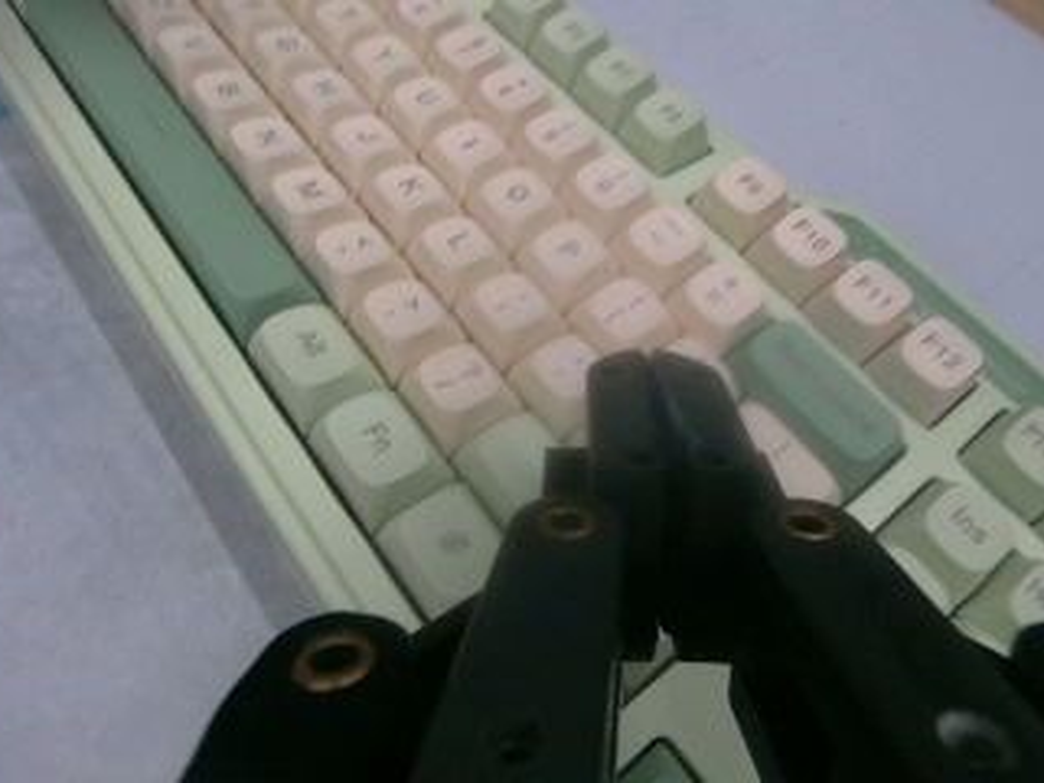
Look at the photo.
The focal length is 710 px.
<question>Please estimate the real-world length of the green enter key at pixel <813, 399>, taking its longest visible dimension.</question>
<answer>approx. 1.4 inches</answer>
